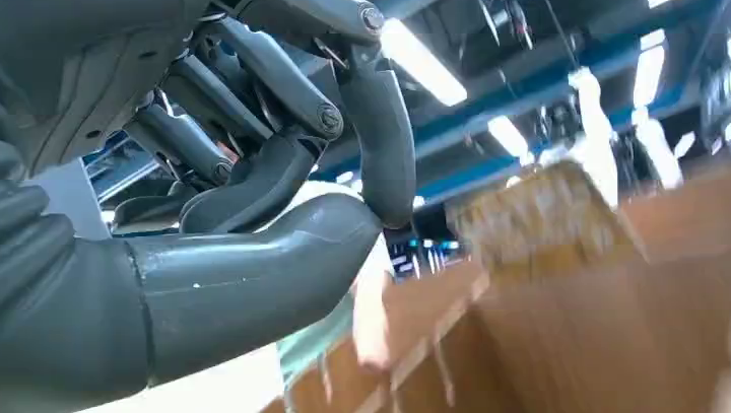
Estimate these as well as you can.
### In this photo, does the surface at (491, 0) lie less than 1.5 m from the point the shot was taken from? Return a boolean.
False

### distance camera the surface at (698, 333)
I'd estimate 0.152 m.

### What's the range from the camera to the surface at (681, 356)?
About 0.154 m.

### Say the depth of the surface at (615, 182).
The surface at (615, 182) sits about 1.776 m away.

